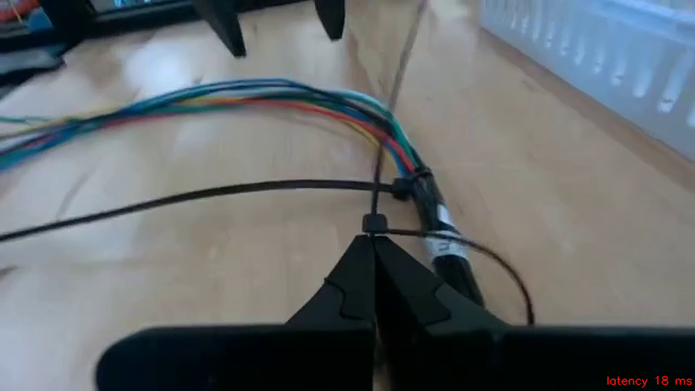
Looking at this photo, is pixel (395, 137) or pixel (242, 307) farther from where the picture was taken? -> I think pixel (395, 137).
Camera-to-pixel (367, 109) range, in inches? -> 8.2 inches, roughly.
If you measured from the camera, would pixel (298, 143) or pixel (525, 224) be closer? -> Pixel (525, 224), it seems.
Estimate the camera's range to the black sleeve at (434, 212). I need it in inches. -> Roughly 5.1 inches from the viewpoint.
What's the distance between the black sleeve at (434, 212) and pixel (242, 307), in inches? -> approx 3.0 inches
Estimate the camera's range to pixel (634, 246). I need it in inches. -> 4.6 inches from the camera.
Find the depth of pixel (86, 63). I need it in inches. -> The camera is 14.4 inches from pixel (86, 63).
